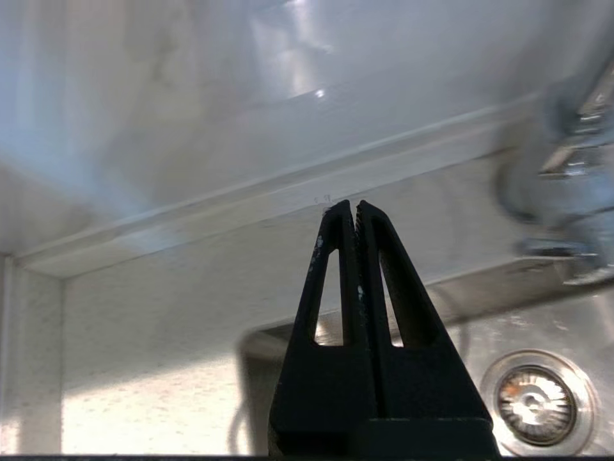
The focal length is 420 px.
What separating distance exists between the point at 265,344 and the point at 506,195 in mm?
235

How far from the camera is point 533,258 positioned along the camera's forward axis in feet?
1.03

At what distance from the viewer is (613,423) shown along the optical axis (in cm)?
40.6

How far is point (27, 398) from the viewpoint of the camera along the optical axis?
1.139 feet

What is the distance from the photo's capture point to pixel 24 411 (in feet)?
1.12

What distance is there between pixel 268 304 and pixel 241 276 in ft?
0.12

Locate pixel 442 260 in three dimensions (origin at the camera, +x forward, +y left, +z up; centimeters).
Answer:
(33.0, -10.9, -2.4)

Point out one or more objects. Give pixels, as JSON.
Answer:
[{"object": "drain", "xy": [538, 397]}]

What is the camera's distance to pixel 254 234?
0.38 m

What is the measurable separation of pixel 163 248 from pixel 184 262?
0.03 meters

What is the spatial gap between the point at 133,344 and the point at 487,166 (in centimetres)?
34.2

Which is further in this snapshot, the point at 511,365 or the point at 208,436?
the point at 511,365

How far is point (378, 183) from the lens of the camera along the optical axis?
37.0cm

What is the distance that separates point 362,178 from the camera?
14.40 inches

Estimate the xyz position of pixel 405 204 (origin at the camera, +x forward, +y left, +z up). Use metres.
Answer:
(0.360, -0.086, 0.022)

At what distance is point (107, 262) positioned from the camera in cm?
39.9
